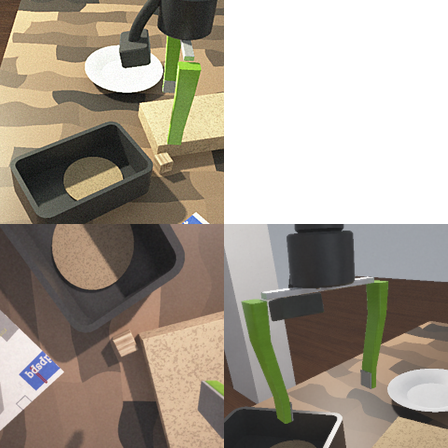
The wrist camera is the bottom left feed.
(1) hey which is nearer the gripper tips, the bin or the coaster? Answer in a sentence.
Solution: Relative to the fingertips, the closer of the bin and the coaster is the bin.
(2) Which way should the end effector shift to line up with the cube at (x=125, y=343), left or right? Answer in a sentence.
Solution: With respect to the fingers, the cube at (x=125, y=343) is located on the right.
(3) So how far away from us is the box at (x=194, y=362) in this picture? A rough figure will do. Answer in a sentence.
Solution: The camera sees the box at (x=194, y=362) at a depth of 18 centimeters.
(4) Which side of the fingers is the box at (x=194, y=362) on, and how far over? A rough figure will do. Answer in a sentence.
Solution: The left-right offset of the box at (x=194, y=362) with respect to the end effector is 10 centimeters to the right.
